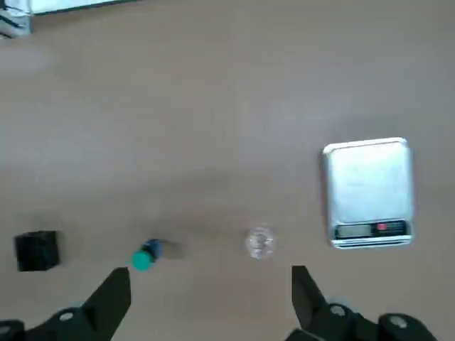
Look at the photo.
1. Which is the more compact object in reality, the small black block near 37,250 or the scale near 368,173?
the small black block
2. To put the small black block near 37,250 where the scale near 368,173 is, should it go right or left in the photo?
right
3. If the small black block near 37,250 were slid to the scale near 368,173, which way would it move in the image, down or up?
up
